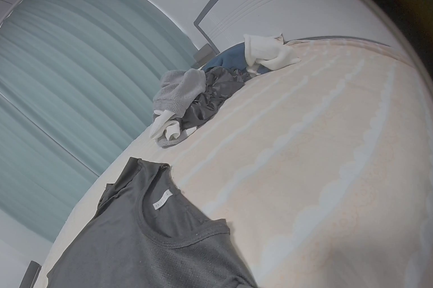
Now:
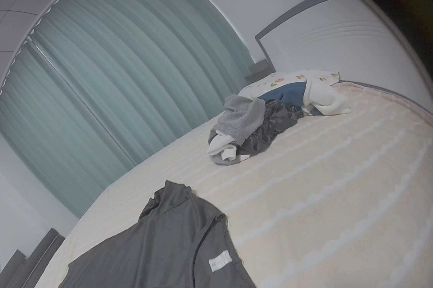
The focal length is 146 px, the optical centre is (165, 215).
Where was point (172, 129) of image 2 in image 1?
[128, 132]
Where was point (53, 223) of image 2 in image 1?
[31, 255]
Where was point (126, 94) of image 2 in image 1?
[76, 106]
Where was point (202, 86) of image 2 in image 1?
[150, 83]
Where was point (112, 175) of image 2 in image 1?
[78, 192]
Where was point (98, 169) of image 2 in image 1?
[63, 189]
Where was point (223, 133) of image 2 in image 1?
[161, 110]
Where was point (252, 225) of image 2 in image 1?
[204, 199]
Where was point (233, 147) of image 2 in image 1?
[176, 122]
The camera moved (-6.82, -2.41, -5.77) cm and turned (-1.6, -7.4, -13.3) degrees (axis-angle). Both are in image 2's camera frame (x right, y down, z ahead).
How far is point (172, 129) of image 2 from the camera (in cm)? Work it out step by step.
Same point in image 1: (128, 132)
Lens distortion: too large to triangulate
Depth ≈ 140.5 cm
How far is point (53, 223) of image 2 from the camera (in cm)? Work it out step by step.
Same point in image 1: (31, 255)
Lens distortion: too large to triangulate
Depth ≈ 210.4 cm
